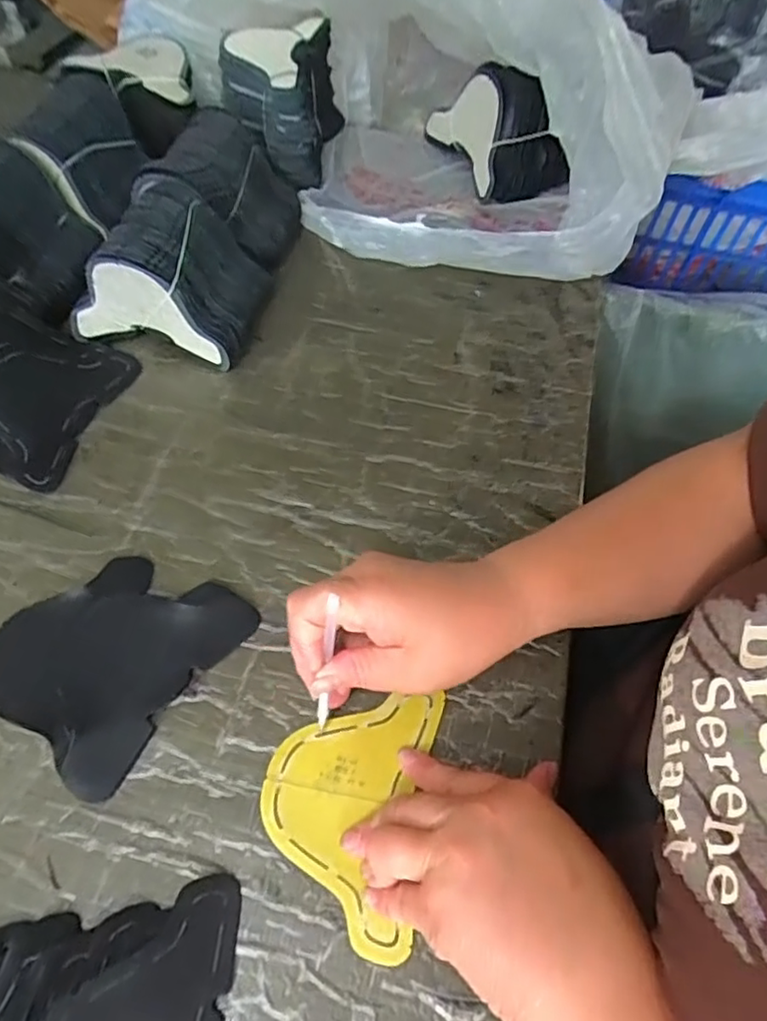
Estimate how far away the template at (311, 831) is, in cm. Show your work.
Endpoints: (397, 694), (363, 959)
Actual span: about 14.4 cm
Apparent span = sqrt((397 - 363)^2 + (959 - 694)^2) = 267 px
Focal length: about 620 px
Depth = focal length * actual span / apparent span = 620 * 14.4 / 267 = 33.4 cm
